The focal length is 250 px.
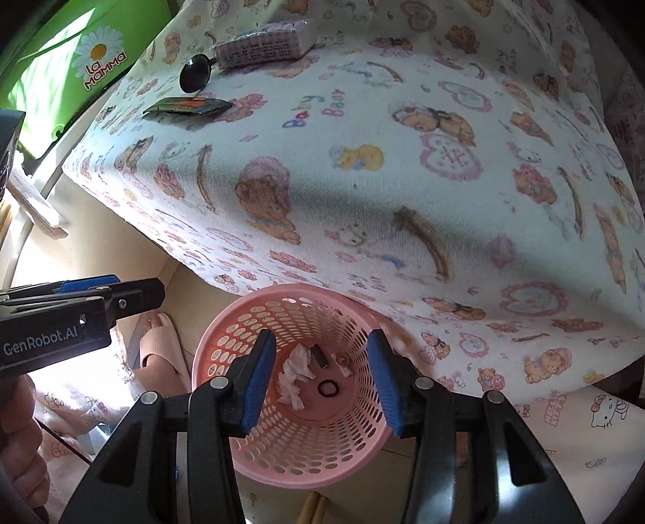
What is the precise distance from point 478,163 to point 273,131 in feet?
0.28

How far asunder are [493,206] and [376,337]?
73 millimetres

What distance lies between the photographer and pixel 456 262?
7.1 cm

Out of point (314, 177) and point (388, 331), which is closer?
point (314, 177)

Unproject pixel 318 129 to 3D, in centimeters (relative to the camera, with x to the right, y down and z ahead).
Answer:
(-0.1, -5.7, 8.8)

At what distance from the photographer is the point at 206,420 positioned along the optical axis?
0.06 m

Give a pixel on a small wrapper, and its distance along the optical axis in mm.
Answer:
(344, 361), 445 mm

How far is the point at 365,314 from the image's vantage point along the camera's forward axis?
0.27 metres

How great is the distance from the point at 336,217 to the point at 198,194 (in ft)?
0.21

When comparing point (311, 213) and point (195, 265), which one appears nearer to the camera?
point (311, 213)

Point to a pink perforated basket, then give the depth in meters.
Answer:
(226, 335), 0.298 meters

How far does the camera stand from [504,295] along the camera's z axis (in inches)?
2.97

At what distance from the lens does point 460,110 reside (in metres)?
0.09

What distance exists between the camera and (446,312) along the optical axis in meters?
0.13

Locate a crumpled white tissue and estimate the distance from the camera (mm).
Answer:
[296,377], 438 mm

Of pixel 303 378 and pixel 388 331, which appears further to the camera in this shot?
pixel 303 378

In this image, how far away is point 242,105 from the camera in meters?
0.10

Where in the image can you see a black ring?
[329, 389]

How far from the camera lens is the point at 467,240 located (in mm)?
66

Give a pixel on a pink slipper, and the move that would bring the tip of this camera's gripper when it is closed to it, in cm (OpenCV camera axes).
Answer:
[159, 347], offset (-34.7, 12.4, 29.8)

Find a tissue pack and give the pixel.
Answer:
(266,44)

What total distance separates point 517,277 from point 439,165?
0.05m

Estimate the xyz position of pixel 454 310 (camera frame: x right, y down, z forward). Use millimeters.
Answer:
(72, 21, 119)
